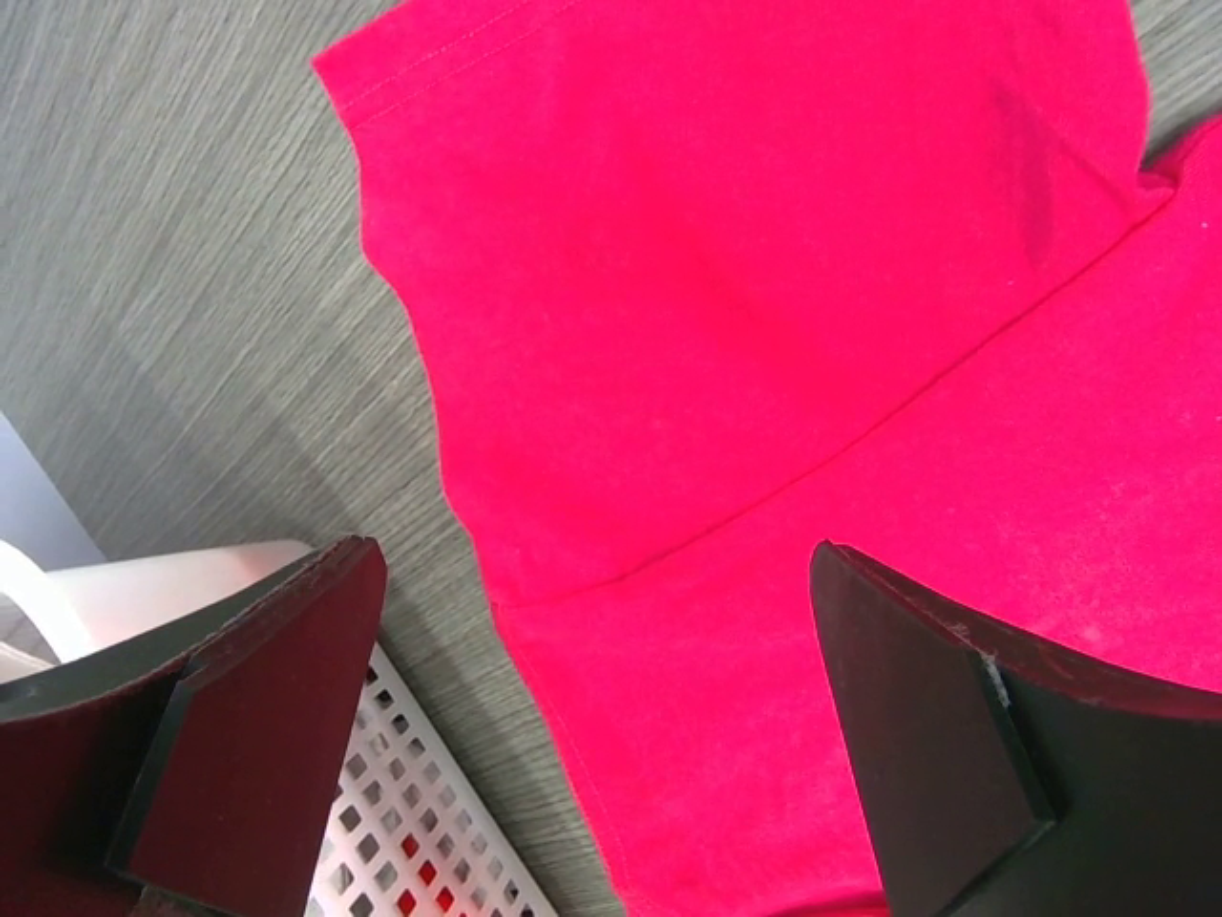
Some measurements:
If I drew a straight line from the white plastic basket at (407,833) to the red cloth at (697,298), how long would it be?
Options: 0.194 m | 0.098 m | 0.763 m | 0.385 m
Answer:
0.194 m
